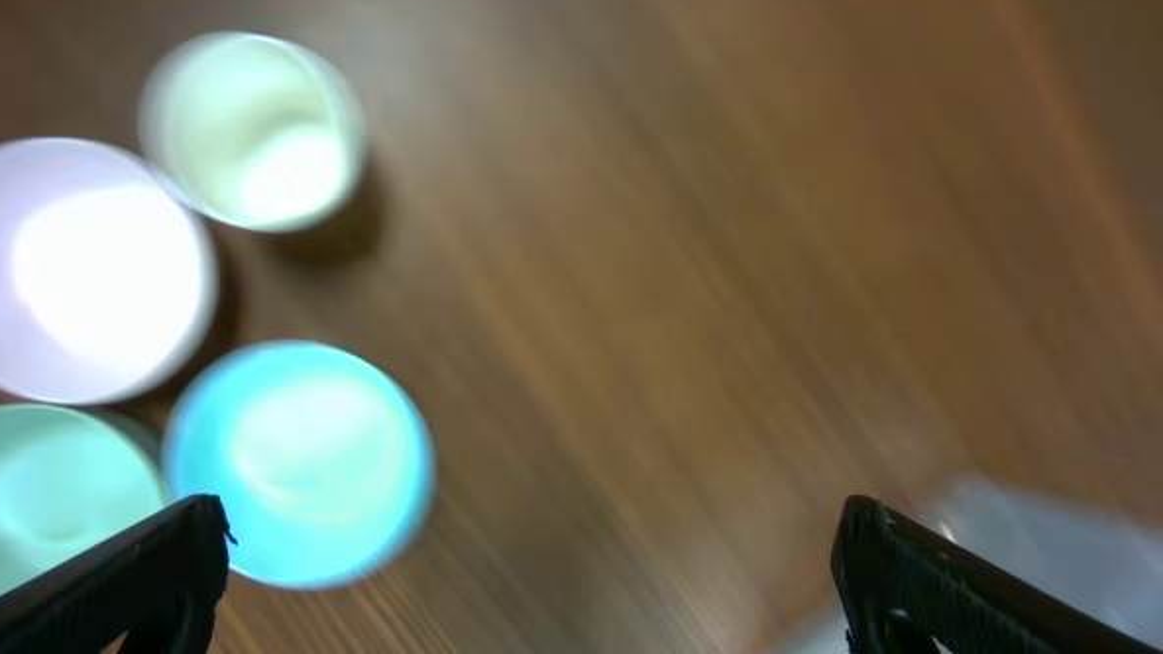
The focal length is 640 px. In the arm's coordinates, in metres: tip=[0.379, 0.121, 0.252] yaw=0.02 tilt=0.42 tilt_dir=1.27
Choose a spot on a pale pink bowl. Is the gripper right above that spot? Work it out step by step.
Pale pink bowl: at (65, 264)
Where the gripper would land: (467, 335)
Gap right in the picture ≈ -0.207 m
Gap up in the picture ≈ 0.038 m
Picture right, in the arm's axes = (cos(yaw), sin(yaw)) = (cos(0.02), sin(0.02)) = (1.000, 0.020)
Picture up, in the arm's axes = (-sin(yaw), cos(yaw)) = (-0.020, 1.000)
Move = gap right · picture right + gap up · picture up = -0.207 · (1.000, 0.020) + 0.038 · (-0.020, 1.000) = (-0.208, 0.034) m
Goal = tip + move = (0.379, 0.121) + (-0.208, 0.034) = (0.171, 0.155) m
Length of the move = √((-0.208)² + 0.034²) = 0.211 m
Lined up (within 0.02 m)? 0.211 ≥ 0.02, so no
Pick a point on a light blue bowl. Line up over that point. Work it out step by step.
Light blue bowl: at (295, 438)
Where the gripper would land: (467, 335)
Gap right in the picture ≈ -0.093 m
Gap up in the picture ≈ -0.056 m
Picture right, in the arm's axes = (cos(yaw), sin(yaw)) = (cos(0.02), sin(0.02)) = (1.000, 0.020)
Picture up, in the arm's axes = (-sin(yaw), cos(yaw)) = (-0.020, 1.000)
Move = gap right · picture right + gap up · picture up = -0.093 · (1.000, 0.020) + (-0.056) · (-0.020, 1.000) = (-0.092, -0.058) m
Goal = tip + move = (0.379, 0.121) + (-0.092, -0.058) = (0.287, 0.063) m
Length of the move = √((-0.092)² + (-0.058)²) = 0.109 m
Lined up already (within 0.02 m)? 0.109 ≥ 0.02, so no
